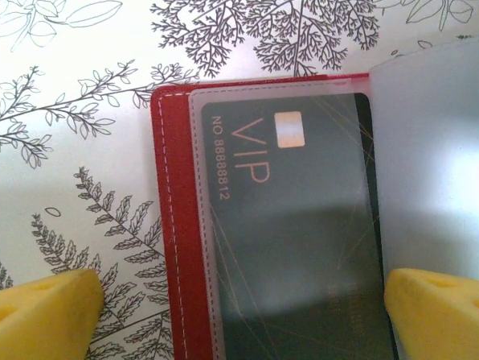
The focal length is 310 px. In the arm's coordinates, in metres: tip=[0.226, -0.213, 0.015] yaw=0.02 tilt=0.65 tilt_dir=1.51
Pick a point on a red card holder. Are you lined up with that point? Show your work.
Red card holder: pixel (192, 327)
Spot straight below the gripper: (253, 282)
Offset right in the picture ~ -0.018 m
Offset up in the picture ~ -0.012 m
Picture right, in the arm's axes = (cos(yaw), sin(yaw)) = (cos(0.02), sin(0.02)) = (1.000, 0.020)
Picture up, in the arm's axes = (-sin(yaw), cos(yaw)) = (-0.020, 1.000)
Move = offset right * picture right + offset up * picture up = -0.018 * (1.000, 0.020) + (-0.012) * (-0.020, 1.000) = (-0.018, -0.012) m
New position = tip + move = (0.226, -0.213) + (-0.018, -0.012) = (0.208, -0.225) m
Distance to move = sqrt((-0.018)**2 + (-0.012)**2) = 0.022 m
Lined up (within 0.02 m)? 0.022 >= 0.02, so no
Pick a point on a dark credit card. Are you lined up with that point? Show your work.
Dark credit card: pixel (290, 160)
Spot straight below the gripper: (253, 282)
Offset right in the picture ~ 0.011 m
Offset up in the picture ~ 0.037 m
Picture right, in the arm's axes = (cos(yaw), sin(yaw)) = (cos(0.02), sin(0.02)) = (1.000, 0.020)
Picture up, in the arm's axes = (-sin(yaw), cos(yaw)) = (-0.020, 1.000)
Move = offset right * picture right + offset up * picture up = 0.011 * (1.000, 0.020) + 0.037 * (-0.020, 1.000) = (0.010, 0.037) m
New position = tip + move = (0.226, -0.213) + (0.010, 0.037) = (0.236, -0.176) m
Distance to move = sqrt(0.010**2 + 0.037**2) = 0.038 m
Lined up (within 0.02 m)? 0.038 >= 0.02, so no
